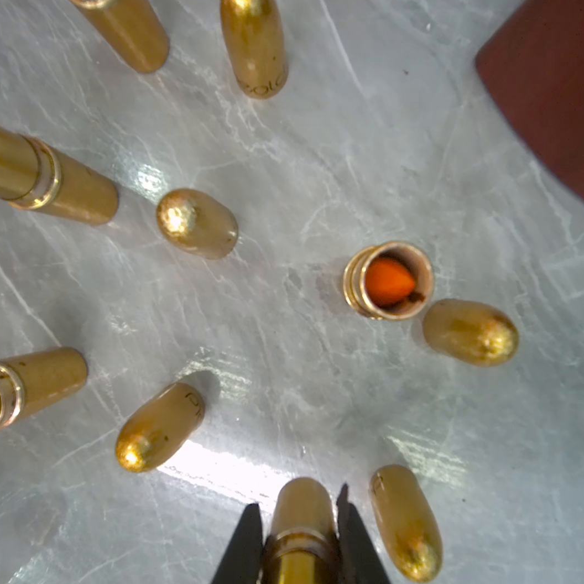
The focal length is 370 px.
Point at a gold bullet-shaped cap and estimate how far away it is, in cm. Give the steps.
Location: (406, 522)
Edges: (380, 534), (432, 513)
Span in the image = √((432 - 380)² + (534 - 513)²) = 56 px
Actual span ≈ 1.8 cm
Distance from the camera = focal length · actual span / span in the image = 370 · 1.8 / 56 = 11.9 cm
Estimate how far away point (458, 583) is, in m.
0.144
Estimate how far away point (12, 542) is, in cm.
15.2
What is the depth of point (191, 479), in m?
0.146
